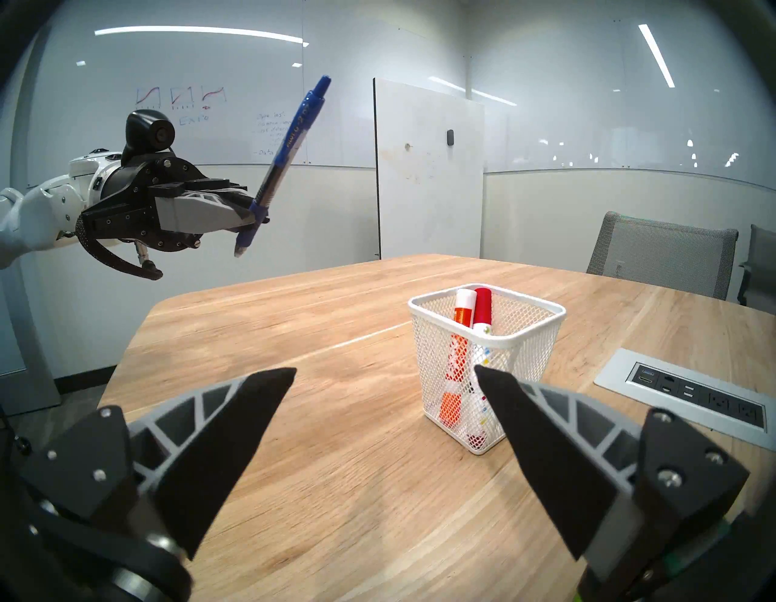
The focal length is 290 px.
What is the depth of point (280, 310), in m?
0.559
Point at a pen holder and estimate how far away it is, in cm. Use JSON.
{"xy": [456, 391], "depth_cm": 21.7}
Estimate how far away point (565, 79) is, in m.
2.016
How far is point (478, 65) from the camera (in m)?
2.567
